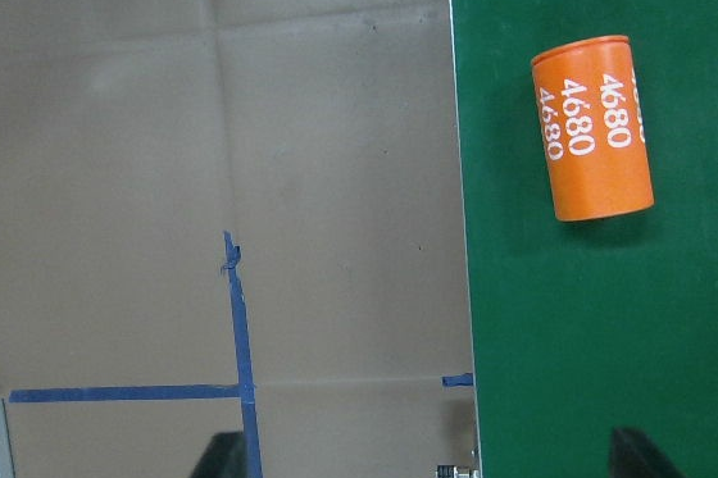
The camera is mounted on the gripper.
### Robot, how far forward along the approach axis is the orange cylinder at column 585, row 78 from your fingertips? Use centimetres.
12.5cm

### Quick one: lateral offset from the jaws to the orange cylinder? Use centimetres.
right 8.2cm

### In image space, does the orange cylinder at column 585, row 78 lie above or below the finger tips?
above

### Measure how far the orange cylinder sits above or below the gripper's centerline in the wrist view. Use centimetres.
up 11.7cm

